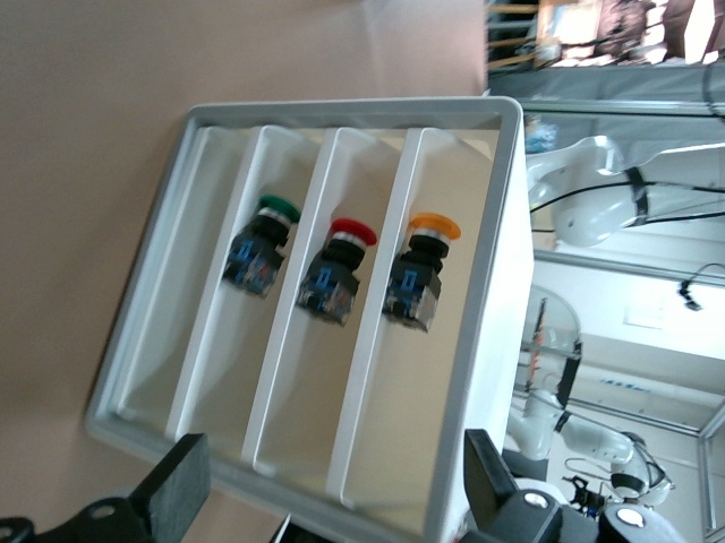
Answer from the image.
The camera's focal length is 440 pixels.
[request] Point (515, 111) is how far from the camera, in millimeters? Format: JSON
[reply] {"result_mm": 271}
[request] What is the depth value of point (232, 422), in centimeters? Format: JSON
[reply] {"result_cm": 33.1}
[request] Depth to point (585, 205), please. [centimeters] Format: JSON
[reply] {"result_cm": 75.7}
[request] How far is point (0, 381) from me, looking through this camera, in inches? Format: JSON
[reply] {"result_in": 11.5}
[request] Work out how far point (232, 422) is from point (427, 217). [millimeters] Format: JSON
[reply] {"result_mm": 211}
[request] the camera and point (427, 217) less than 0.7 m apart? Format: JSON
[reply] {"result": true}
